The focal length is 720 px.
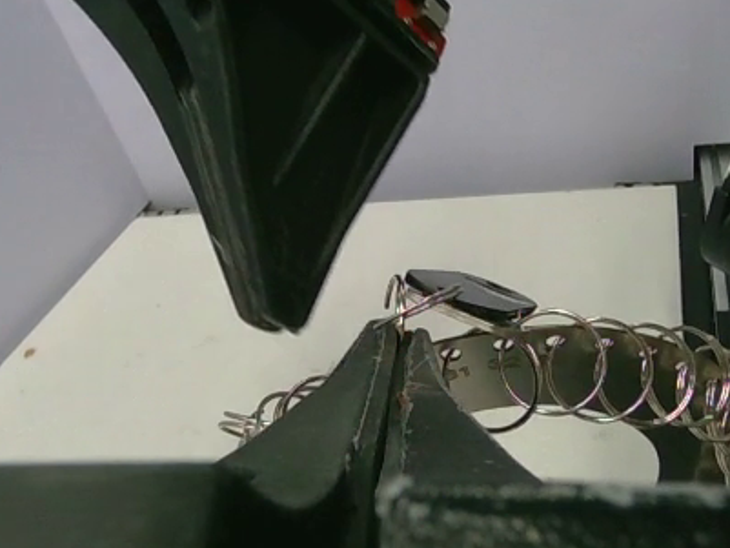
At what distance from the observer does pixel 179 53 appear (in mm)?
181

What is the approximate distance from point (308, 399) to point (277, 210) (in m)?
0.086

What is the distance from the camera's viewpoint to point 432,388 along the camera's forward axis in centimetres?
10.6

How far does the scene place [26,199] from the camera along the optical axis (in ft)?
2.808

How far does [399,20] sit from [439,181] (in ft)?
2.308

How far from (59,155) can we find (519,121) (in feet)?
1.838

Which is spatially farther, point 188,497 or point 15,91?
point 15,91

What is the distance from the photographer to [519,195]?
0.797m

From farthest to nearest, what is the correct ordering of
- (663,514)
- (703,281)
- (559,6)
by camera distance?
(559,6) > (703,281) > (663,514)

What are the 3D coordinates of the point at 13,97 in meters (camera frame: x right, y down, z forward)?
(-0.401, -0.202, 0.842)

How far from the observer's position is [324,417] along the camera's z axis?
0.095 m

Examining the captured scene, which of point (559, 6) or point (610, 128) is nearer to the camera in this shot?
point (559, 6)

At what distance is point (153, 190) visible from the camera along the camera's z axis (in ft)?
3.420

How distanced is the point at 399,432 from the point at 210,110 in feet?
0.360

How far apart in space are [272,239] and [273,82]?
0.126ft

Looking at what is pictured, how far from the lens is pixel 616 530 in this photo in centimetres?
3.2

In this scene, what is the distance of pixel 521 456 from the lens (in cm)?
52.6

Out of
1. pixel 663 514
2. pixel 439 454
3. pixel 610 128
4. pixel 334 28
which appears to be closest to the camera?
pixel 663 514

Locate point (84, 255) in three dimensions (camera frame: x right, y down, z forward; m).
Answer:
(-0.355, -0.024, 0.936)

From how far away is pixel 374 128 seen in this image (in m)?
0.192

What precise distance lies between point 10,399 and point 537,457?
540 mm

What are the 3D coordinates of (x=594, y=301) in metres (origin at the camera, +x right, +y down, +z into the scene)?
(0.206, 0.025, 0.630)

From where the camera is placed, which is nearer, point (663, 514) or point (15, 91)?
point (663, 514)
